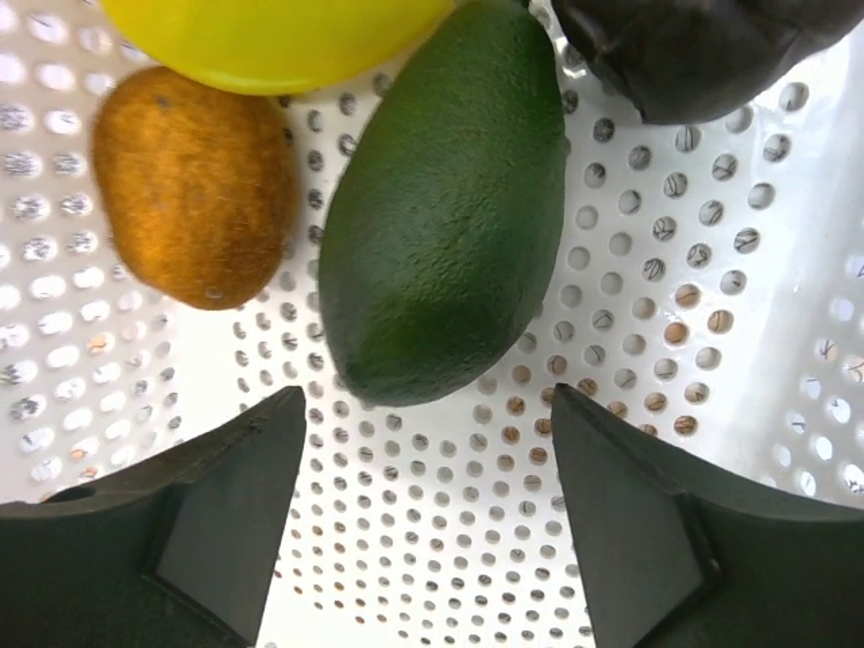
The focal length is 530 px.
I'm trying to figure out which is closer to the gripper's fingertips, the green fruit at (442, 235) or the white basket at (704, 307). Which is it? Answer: The green fruit.
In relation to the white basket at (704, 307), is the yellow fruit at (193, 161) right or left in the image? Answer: Left.
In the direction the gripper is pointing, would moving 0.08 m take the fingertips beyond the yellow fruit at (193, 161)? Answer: Yes.
